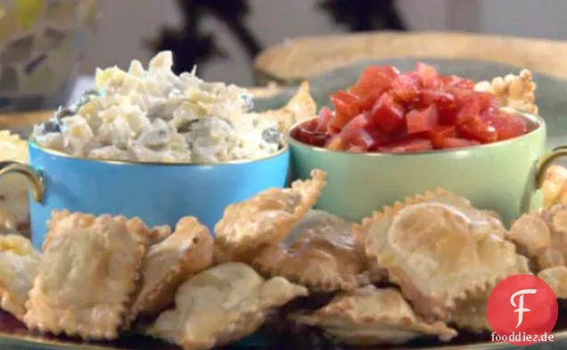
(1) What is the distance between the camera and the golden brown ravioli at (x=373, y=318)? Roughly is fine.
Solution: Around 480 mm.
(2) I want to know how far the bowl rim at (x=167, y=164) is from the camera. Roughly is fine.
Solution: Around 573 mm.
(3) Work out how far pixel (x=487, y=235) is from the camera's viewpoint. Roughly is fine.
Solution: Around 498 mm.
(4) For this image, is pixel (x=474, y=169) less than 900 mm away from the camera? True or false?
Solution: True.
